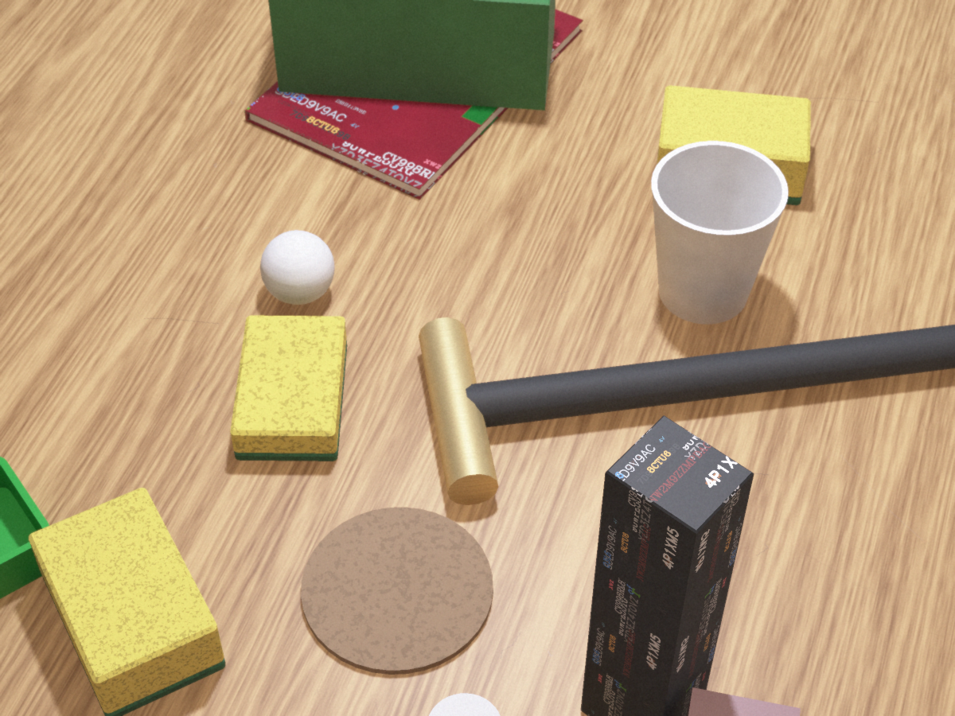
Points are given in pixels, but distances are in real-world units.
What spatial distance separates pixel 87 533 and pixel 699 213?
392 mm

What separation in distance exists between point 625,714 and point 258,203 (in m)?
0.42

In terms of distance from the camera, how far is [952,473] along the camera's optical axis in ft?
2.83

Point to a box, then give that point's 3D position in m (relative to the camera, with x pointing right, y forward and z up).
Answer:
[661, 573], at (0.073, 0.643, -0.086)

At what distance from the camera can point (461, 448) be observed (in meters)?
0.84

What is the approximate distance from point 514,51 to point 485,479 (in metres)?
0.31

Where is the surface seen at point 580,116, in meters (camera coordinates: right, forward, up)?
(0.067, 1.052, 0.157)

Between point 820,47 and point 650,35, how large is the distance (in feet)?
0.38

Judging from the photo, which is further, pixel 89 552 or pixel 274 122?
pixel 274 122

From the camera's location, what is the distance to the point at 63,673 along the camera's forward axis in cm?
78.4

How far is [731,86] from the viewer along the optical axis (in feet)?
3.52

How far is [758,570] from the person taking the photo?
32.40 inches

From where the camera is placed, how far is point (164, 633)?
2.474ft

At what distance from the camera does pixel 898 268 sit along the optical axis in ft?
3.16

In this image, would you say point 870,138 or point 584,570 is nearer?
point 584,570

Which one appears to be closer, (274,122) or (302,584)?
(302,584)

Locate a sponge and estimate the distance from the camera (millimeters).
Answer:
[290,389], 868 millimeters

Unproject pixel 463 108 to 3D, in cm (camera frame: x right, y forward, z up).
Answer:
(-0.9, 104.2, 16.1)

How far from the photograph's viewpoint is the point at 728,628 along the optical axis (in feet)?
2.63
